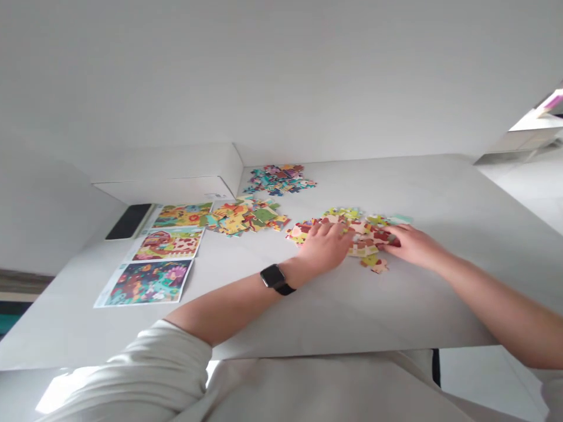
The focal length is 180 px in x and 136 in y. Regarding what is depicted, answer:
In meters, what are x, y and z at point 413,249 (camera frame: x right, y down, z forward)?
(0.259, 0.099, 0.330)

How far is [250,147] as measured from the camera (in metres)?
0.76

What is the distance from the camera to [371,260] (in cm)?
40.3

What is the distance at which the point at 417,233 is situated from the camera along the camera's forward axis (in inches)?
13.63

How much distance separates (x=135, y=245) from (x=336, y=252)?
0.54 meters

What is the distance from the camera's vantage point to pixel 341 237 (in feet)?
1.18

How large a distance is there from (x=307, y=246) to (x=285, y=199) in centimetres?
27.1

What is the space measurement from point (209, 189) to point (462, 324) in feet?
2.40

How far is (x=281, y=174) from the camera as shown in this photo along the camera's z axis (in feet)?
2.21

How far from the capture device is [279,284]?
12.00 inches

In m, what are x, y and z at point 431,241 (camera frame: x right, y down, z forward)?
(0.294, 0.077, 0.326)

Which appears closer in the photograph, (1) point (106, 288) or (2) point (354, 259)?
(2) point (354, 259)

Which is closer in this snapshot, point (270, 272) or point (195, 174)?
point (270, 272)

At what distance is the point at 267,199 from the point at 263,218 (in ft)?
0.33

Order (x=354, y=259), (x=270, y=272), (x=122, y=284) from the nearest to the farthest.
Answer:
(x=270, y=272)
(x=354, y=259)
(x=122, y=284)

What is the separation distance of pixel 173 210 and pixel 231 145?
33.3 cm

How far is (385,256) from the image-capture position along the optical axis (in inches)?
15.94

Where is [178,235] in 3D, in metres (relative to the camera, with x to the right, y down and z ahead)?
(-0.282, 0.093, 0.546)

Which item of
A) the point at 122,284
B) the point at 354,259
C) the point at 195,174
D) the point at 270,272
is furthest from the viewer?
the point at 195,174

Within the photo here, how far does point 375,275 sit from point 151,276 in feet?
1.70

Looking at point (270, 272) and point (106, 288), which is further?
point (106, 288)

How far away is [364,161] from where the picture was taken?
0.69m

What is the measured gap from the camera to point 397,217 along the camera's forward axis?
48.0 cm
